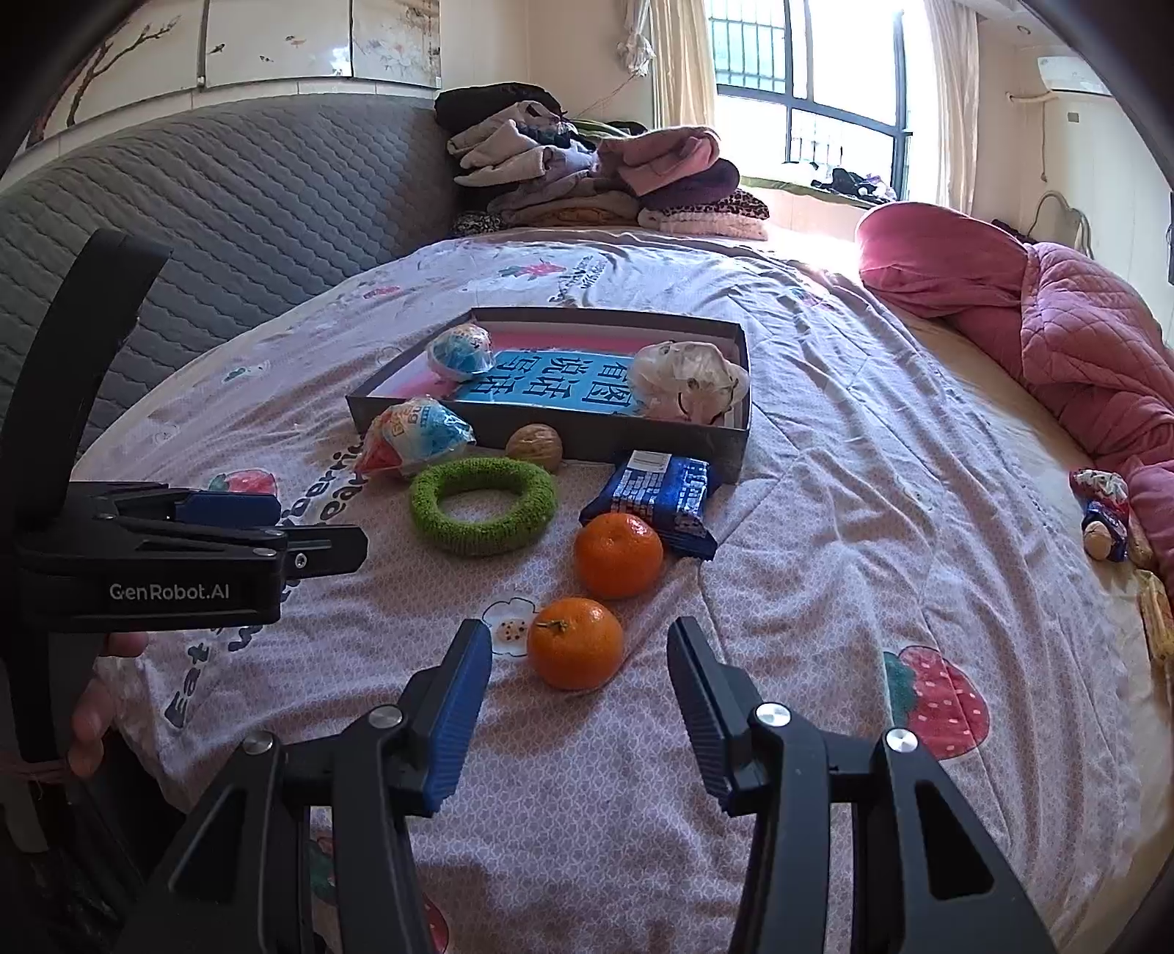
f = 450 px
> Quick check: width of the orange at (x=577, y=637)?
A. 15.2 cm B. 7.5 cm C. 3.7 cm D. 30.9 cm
C
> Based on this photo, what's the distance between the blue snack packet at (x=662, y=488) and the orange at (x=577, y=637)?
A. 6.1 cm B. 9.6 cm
B
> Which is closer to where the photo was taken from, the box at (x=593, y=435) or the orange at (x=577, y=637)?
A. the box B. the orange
B
